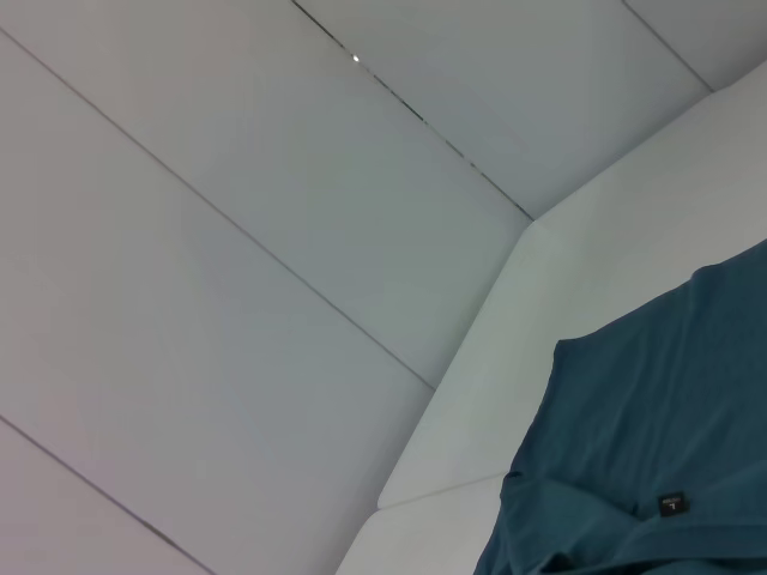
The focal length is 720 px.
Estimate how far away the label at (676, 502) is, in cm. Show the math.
Physical size ≈ 1.7 cm
Edges: (659, 507), (687, 500)
Apparent size = √((687 - 659)² + (507 - 500)²) = 29 px
Depth = focal length · physical size / apparent size = 720 · 1.7 / 29 = 42.2 cm
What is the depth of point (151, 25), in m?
1.072
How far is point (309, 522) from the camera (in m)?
0.947
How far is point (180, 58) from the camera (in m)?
1.079
